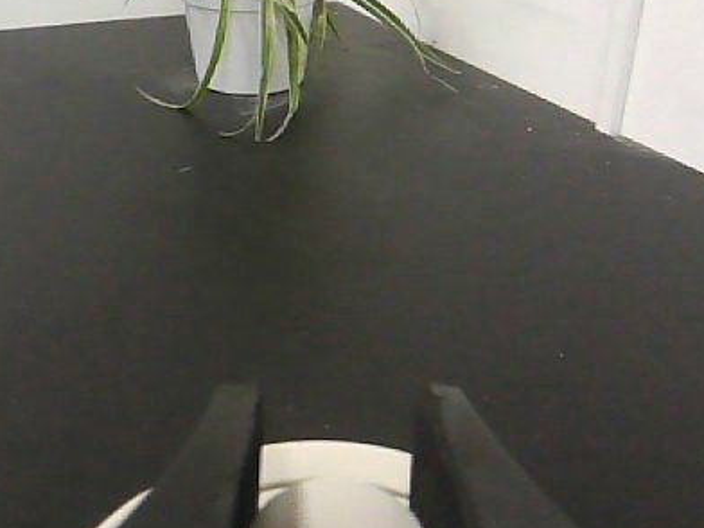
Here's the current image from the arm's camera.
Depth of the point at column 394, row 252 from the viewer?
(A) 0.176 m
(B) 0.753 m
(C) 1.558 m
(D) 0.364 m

B

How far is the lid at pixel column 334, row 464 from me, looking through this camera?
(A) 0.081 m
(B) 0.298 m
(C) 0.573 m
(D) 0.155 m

D

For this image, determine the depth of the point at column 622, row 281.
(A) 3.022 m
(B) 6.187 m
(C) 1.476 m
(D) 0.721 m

D

